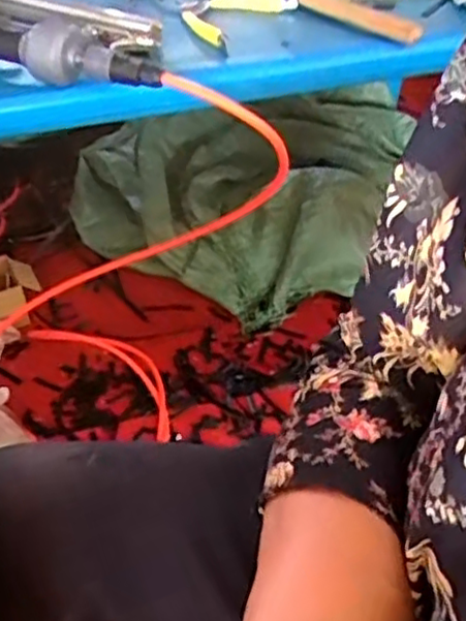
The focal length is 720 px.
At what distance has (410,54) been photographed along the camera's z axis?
0.817 meters

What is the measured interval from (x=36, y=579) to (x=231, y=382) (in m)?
0.723

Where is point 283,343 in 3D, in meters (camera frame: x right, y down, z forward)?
(0.080, 0.054, 1.160)

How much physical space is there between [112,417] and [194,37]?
0.537 meters

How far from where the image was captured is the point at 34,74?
0.684 meters

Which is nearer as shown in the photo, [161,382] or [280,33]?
[280,33]

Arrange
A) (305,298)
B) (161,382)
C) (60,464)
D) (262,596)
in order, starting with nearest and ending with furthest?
(262,596) < (60,464) < (161,382) < (305,298)

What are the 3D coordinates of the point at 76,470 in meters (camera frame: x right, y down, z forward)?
(-0.099, 0.102, 0.446)

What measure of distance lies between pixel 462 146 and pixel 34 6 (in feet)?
2.191

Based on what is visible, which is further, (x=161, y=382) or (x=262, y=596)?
(x=161, y=382)

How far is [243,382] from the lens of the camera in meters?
1.104

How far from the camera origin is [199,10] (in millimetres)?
824

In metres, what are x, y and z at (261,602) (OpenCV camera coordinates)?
(0.010, 0.100, 0.242)

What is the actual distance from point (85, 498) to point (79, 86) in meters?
0.425

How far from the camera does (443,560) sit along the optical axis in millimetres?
241

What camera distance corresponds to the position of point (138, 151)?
125.9 cm

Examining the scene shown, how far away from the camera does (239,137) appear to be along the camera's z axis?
1.279 metres

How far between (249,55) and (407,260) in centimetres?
53.5

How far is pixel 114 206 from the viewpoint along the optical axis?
132.8cm

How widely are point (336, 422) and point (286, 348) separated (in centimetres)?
85.4

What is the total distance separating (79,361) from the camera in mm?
1110

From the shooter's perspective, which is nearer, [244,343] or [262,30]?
[262,30]

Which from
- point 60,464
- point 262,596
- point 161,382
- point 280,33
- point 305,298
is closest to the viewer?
point 262,596
